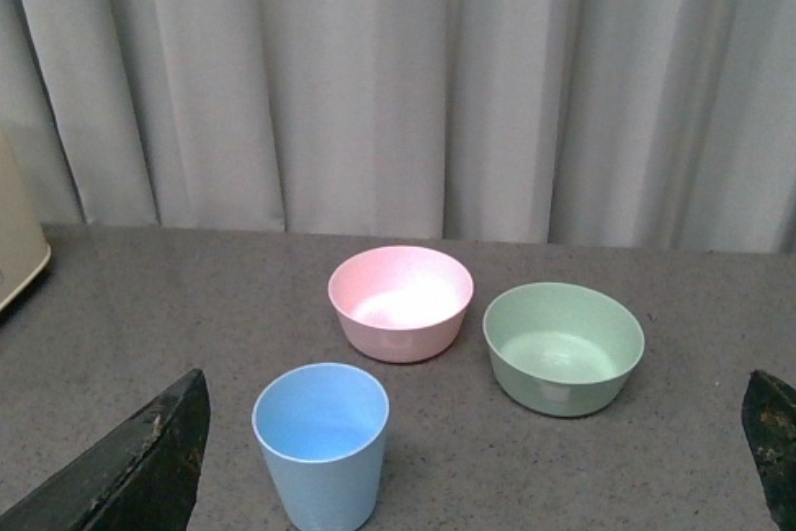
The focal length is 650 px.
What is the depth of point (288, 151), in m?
0.670
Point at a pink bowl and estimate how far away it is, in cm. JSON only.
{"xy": [399, 298], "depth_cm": 58.7}
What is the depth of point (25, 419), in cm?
47.0
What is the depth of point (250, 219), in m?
0.698
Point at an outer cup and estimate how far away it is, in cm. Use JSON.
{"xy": [319, 417], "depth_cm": 41.1}
